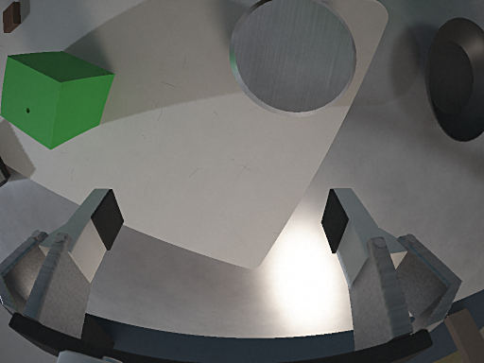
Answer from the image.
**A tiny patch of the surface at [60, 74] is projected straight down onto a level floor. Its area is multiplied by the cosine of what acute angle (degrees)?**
90

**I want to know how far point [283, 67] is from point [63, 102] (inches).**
6

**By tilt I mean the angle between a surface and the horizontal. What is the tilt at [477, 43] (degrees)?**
52

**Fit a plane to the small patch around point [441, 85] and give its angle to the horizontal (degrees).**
0

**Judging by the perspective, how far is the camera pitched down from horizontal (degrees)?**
63

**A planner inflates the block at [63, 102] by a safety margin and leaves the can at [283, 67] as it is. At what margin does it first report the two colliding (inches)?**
4

